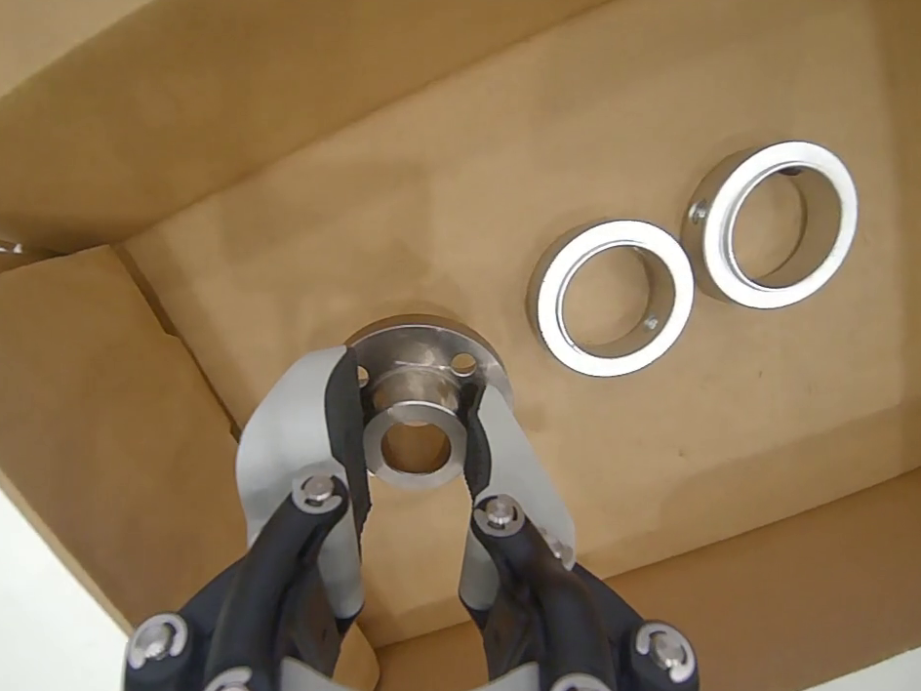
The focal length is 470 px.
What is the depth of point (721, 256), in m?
0.141
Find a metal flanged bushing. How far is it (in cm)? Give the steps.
Pixel: (825, 186)
Opposite edges: (687, 249), (857, 205)
Size in the image = √((857 - 687)² + (249 - 205)²) = 176 px
Real size ≈ 5.2 cm
Depth = focal length · real size / size in the image = 470 · 5.2 / 176 = 13.9 cm
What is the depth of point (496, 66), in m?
0.135
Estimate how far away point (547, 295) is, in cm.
14.6
